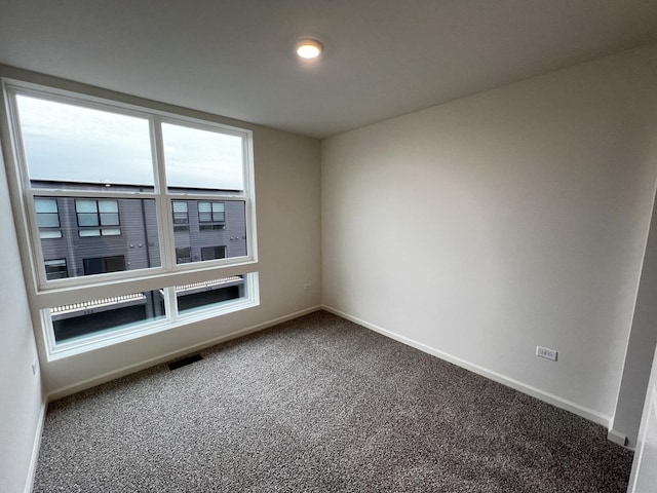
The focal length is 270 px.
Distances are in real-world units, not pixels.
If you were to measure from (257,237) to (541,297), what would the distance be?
297cm

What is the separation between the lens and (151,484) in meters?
1.53

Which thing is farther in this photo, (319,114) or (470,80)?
(319,114)

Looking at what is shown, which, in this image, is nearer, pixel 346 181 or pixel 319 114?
pixel 319 114

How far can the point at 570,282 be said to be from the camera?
2.03 meters

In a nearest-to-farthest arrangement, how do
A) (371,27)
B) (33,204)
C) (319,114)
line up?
(371,27)
(33,204)
(319,114)

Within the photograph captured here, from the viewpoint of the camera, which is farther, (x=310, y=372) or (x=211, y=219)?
(x=211, y=219)

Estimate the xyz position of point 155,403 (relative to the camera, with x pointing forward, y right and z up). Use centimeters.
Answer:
(218, -141, -128)

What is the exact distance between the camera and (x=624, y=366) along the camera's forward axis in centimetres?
176

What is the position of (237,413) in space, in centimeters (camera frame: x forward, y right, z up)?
(207, -71, -130)

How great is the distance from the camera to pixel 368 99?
2.49m

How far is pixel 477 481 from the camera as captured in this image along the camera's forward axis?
1551mm

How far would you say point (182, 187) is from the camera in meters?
2.86

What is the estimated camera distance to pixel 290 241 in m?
3.76

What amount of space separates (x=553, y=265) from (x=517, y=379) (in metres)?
1.06

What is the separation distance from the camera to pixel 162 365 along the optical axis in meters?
2.72

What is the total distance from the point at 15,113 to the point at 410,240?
3577mm

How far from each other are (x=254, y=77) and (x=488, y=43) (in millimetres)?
1622

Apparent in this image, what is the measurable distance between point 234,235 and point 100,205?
4.28 feet

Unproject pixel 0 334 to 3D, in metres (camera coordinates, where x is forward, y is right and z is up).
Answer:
(1.34, -1.65, -0.44)

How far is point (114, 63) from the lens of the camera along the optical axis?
1862 mm

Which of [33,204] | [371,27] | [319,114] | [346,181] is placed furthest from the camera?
[346,181]

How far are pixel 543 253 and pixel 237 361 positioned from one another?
117 inches
